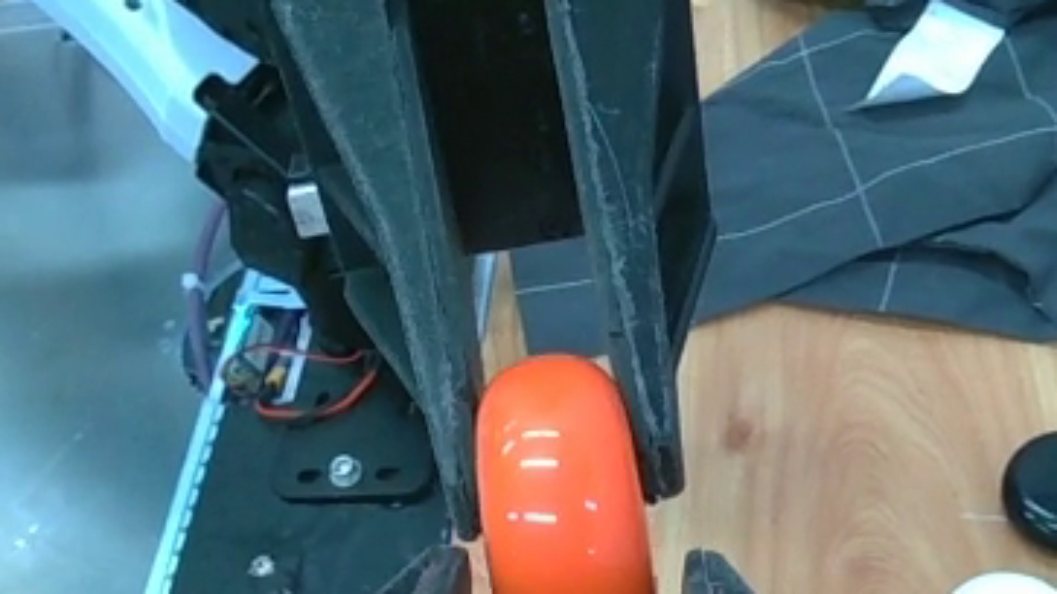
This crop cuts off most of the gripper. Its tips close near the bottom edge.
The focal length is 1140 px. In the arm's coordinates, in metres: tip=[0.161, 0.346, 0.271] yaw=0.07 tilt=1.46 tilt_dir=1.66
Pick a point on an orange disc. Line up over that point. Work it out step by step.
Orange disc: at (557, 467)
Going straight down, the gripper lands at: (574, 578)
Gap right in the image ~ 0.002 m
Gap up in the image ~ 0.004 m
Image right, in the arm's axes = (cos(yaw), sin(yaw)) = (cos(0.07), sin(0.07)) = (0.998, 0.070)
Image up, in the arm's axes = (-sin(yaw), cos(yaw)) = (-0.070, 0.998)
Move = gap right * image right + gap up * image up = 0.002 * (0.998, 0.070) + 0.004 * (-0.070, 0.998) = (0.002, 0.004) m
New position = tip + move = (0.161, 0.346) + (0.002, 0.004) = (0.163, 0.350) m
Distance to move = sqrt(0.002**2 + 0.004**2) = 0.004 m
Lined up before the move (within 0.02 m)? 0.004 < 0.02, so yes
